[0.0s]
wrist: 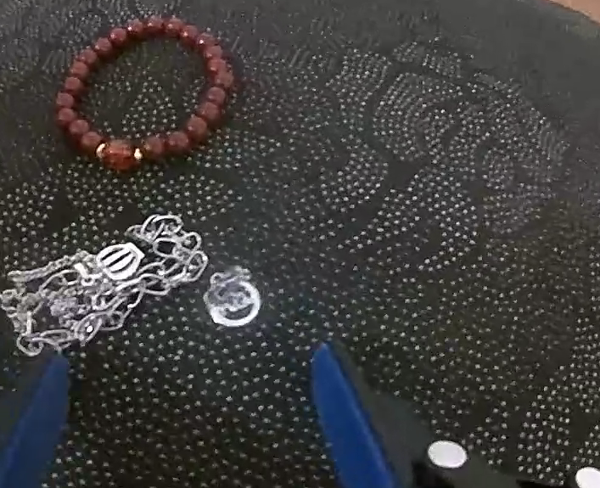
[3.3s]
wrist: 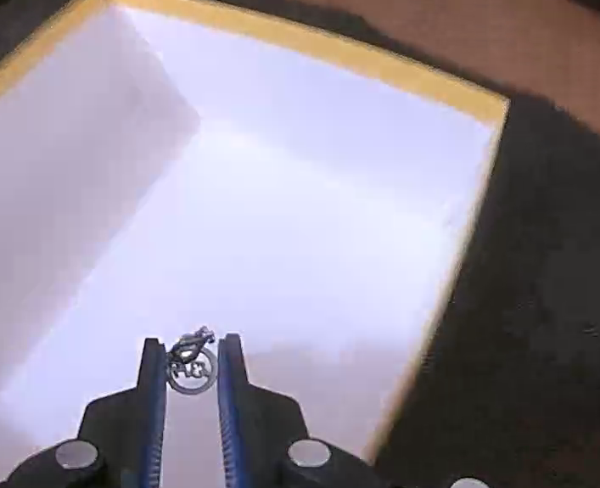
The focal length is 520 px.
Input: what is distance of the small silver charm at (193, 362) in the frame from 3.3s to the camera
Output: 13.3cm
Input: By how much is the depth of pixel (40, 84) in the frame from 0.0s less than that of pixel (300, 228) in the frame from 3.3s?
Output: 15.1cm
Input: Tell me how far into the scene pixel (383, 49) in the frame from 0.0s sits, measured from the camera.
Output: 18.6cm
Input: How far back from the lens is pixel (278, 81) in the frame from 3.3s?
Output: 27.6cm
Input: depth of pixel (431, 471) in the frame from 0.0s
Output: 7.8cm
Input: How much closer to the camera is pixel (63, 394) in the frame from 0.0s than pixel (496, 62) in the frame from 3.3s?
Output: 98.1cm
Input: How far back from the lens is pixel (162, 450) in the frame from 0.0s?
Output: 11.0cm
